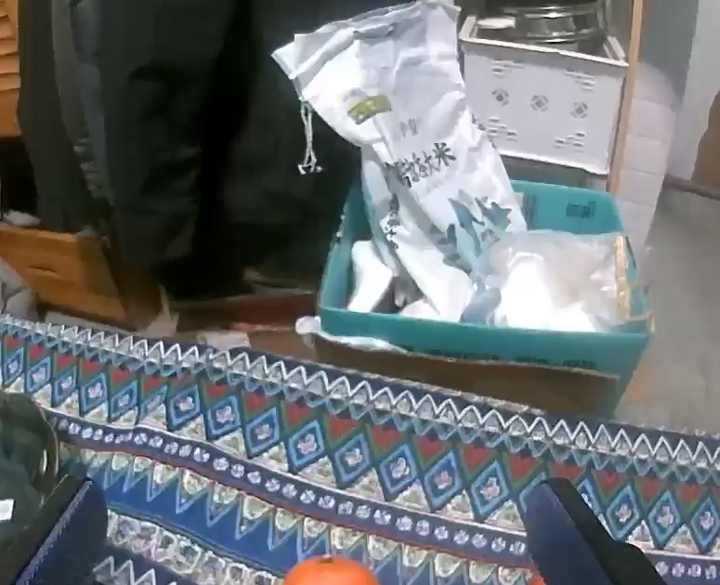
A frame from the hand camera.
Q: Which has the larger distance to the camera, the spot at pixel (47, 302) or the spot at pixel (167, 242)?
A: the spot at pixel (47, 302)
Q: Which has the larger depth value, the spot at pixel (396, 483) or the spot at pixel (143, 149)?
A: the spot at pixel (143, 149)
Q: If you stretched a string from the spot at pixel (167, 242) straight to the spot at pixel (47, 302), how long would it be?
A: 21.0 inches
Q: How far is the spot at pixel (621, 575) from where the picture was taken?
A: 3.0 inches
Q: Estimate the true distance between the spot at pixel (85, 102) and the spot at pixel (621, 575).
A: 28.3 inches
